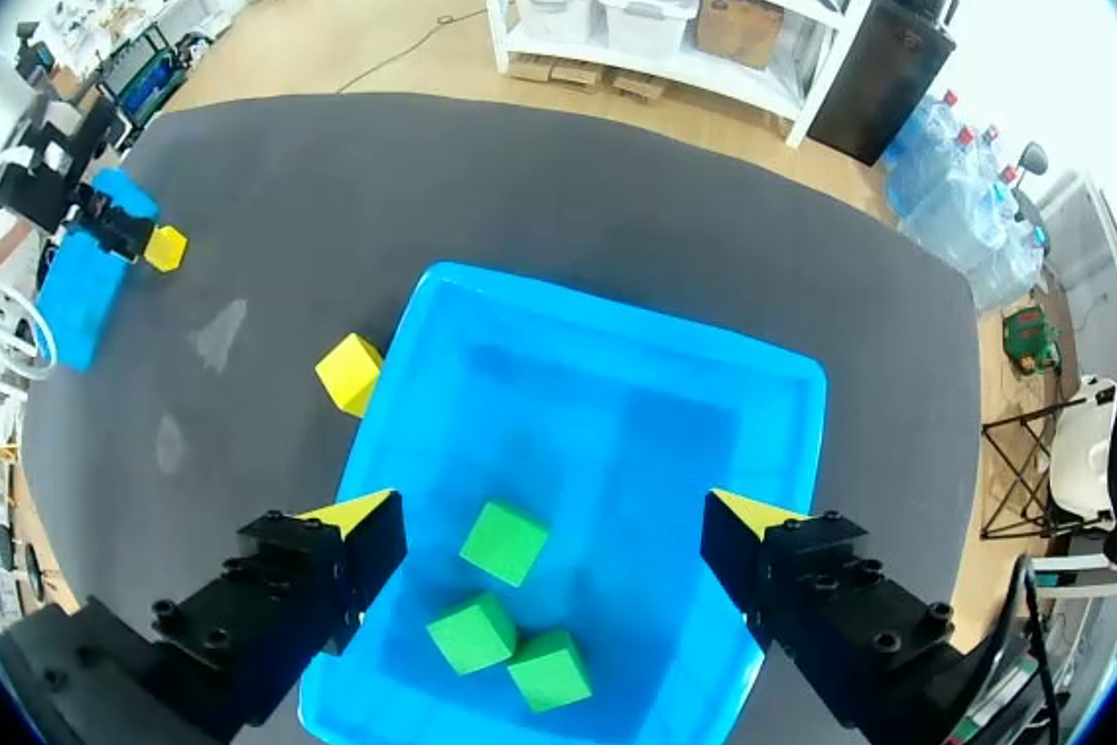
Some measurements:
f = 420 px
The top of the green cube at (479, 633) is 1.6 inches above the work surface.
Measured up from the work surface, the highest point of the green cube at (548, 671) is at 1.6 inches.
